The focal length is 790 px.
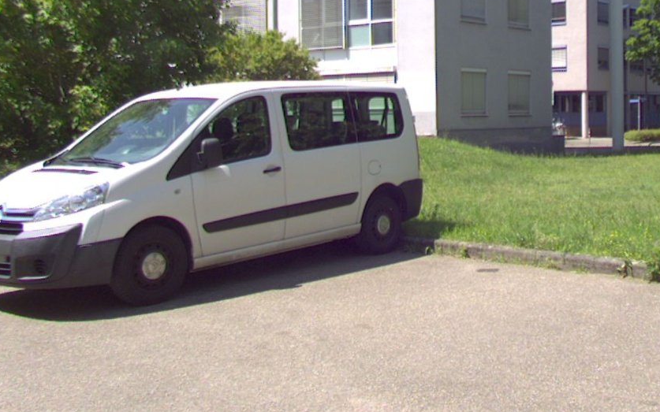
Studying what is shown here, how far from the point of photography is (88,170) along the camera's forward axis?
647 cm

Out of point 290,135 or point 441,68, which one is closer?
point 290,135

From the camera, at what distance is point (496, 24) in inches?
1029

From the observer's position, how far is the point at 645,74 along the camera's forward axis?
179 feet

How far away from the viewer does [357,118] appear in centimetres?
858

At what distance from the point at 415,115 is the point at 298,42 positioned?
614 inches

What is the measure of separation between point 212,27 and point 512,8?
50.7 ft

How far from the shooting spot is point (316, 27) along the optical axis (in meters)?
27.4

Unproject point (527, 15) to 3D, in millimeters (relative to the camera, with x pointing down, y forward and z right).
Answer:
(-6706, 27516, 7172)

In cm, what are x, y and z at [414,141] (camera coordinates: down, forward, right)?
(-75, 931, 102)

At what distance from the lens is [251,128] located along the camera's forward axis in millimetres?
8024

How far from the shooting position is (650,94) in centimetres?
5572

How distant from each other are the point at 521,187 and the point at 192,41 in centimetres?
627

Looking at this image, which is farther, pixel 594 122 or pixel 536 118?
pixel 594 122

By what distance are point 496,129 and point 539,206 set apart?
1698 cm

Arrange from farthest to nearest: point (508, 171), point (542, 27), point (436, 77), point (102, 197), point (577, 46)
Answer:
point (577, 46) → point (542, 27) → point (436, 77) → point (508, 171) → point (102, 197)

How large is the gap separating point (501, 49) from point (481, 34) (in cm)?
120

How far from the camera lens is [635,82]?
5371cm

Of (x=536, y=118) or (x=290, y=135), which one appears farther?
(x=536, y=118)

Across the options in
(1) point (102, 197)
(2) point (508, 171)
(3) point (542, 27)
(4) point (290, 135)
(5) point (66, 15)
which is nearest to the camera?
(1) point (102, 197)

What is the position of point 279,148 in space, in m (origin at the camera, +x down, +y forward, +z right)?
(-0.54, 7.68, -0.47)

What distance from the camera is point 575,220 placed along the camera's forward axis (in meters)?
7.93

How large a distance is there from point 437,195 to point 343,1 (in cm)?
1662
